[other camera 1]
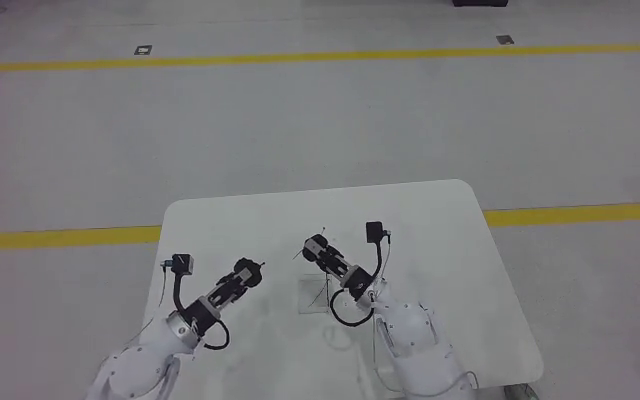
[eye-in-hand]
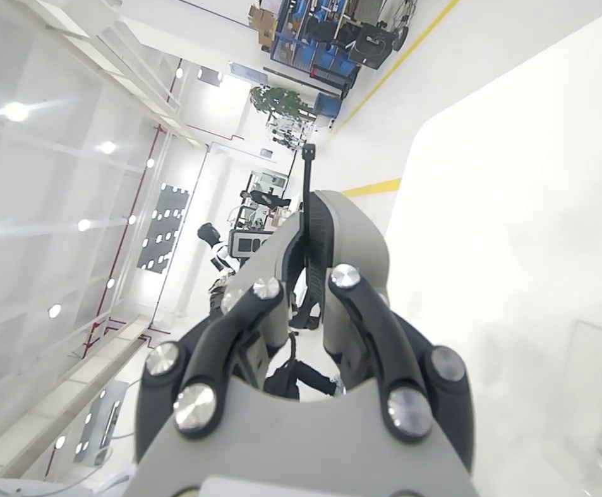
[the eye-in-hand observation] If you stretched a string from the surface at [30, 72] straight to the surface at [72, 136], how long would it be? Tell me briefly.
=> Approximately 1.12 metres.
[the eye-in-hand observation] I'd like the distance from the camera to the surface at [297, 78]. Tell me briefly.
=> I'd estimate 4.58 metres.
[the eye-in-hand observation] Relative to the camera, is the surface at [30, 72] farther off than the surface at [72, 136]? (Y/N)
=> N
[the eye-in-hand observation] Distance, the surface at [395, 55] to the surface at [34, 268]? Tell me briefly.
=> Roughly 6.43 metres in a straight line.
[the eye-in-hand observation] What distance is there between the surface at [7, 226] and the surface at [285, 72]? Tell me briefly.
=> ~4.87 metres
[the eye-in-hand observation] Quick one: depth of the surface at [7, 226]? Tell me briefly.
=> Around 4.20 metres.
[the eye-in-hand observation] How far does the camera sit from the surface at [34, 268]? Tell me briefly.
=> Approximately 4.91 metres.
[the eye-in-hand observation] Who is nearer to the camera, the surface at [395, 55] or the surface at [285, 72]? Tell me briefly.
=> The surface at [395, 55] is closest.
